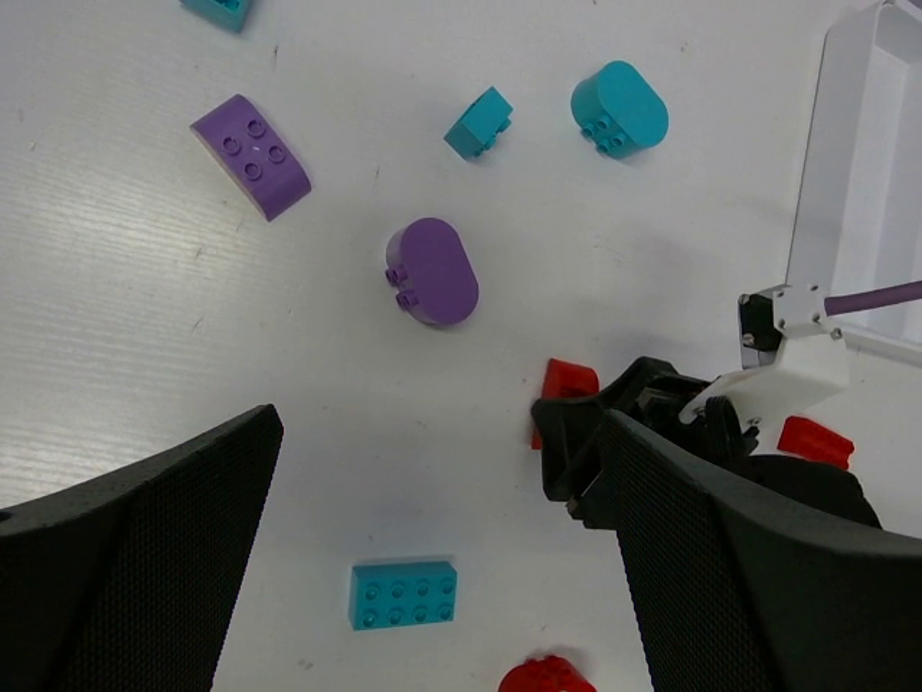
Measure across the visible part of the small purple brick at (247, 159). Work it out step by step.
Real span ≈ 3.2 cm
Edges: (230, 174), (277, 136)
Span in pixels = √((277 − 230)² + (174 − 136)²) = 60 px
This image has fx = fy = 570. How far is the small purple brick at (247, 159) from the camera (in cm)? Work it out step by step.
Distance from the camera = focal length × real span ÷ span in pixels = 570 × 3.2 ÷ 60 = 30.4 cm
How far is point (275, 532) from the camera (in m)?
0.325
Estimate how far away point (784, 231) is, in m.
0.462
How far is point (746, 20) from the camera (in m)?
0.437
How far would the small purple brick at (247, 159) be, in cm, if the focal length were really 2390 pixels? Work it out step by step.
Distance from the camera = focal length × real span ÷ span in pixels = 2390 × 3.2 ÷ 60 = 127.5 cm
